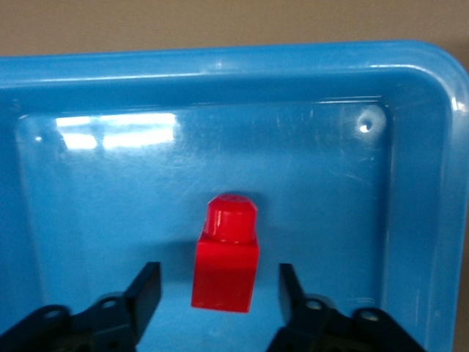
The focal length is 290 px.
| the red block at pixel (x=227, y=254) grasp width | 31 mm |
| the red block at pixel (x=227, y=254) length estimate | 60 mm |
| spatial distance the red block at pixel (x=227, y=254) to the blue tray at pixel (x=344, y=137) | 92 mm |
